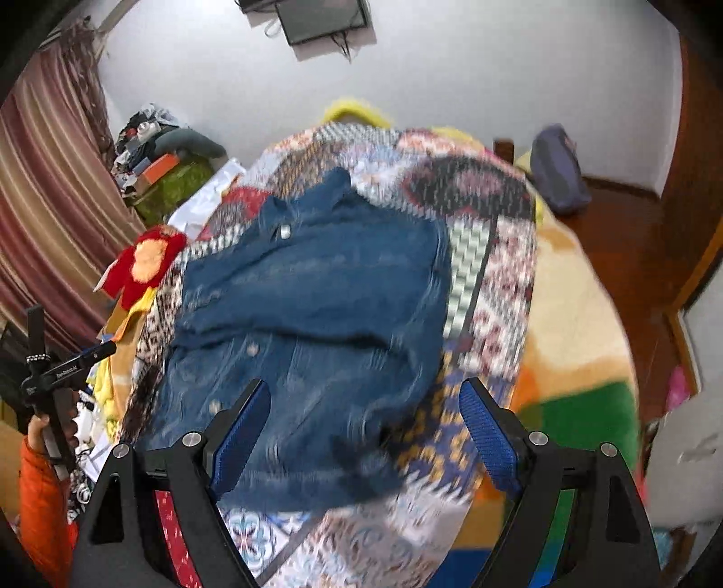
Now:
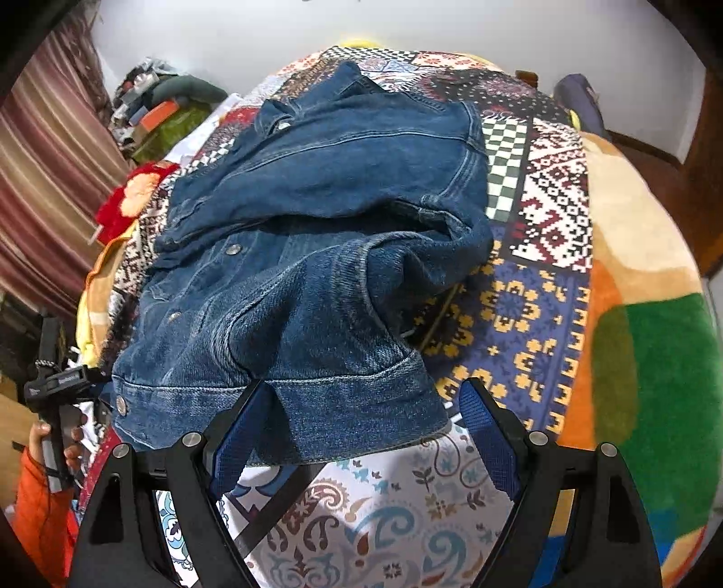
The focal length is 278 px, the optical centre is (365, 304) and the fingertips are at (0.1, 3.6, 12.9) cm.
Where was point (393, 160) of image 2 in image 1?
[373, 294]
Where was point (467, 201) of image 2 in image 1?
[427, 330]
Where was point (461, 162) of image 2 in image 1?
[425, 292]
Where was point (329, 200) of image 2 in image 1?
[325, 326]
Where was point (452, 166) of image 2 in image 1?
[418, 297]
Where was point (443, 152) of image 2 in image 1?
[412, 283]
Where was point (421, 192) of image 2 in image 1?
[392, 327]
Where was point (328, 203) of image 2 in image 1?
[324, 328]
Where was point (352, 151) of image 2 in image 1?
[342, 281]
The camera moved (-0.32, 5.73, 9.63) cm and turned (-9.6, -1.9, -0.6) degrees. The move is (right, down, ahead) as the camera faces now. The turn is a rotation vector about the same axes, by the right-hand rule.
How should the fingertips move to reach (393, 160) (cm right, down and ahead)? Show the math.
Match in image 1: (373, 294)
Lens distortion: too large to triangulate
Depth ~ 21.5 cm
Right of the camera ~ 2.4 cm
Down from the camera ~ -12.4 cm
Offset = (right, down, depth) - fingertips = (2.4, -12.4, 21.5) - (0.1, 3.6, 12.9) = (2.3, -16.0, 8.6) cm
Would the fingertips close on that exact spot? no
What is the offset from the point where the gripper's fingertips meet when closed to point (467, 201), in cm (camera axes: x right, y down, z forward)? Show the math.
Match in image 1: (427, 330)
Lens distortion: too large to triangulate
Depth ~ 19.7 cm
Right of the camera ~ 8.0 cm
Down from the camera ~ -8.1 cm
Offset = (right, down, depth) - fingertips = (8.0, -8.1, 19.7) - (0.1, 3.6, 12.9) = (7.9, -11.7, 6.8) cm
Would the fingertips close on that exact spot? no
